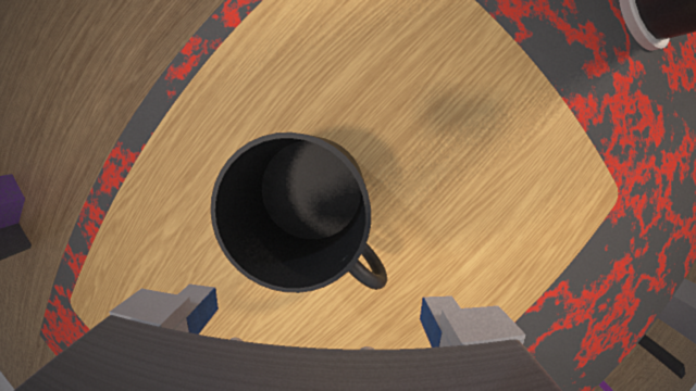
Input: Tell me the distance from the viewpoint to the mug at (x=295, y=214). (in mm) Reply in plain English.
Output: 265 millimetres.
Input: Tell me the distance from the viewpoint to point (x=450, y=228). (in mm) Reply in plain English.
Output: 270 millimetres.
Input: Tell me the distance from the viewpoint to point (x=65, y=116). (in mm) Reply in plain English.
Output: 1137 millimetres.
Input: Tell me the distance from the viewpoint to point (x=95, y=153). (in mm) Reply in plain English.
Output: 1168 millimetres.
Input: Tell me the distance from the viewpoint to point (x=237, y=72). (in mm) Reply in plain English.
Output: 250 millimetres.
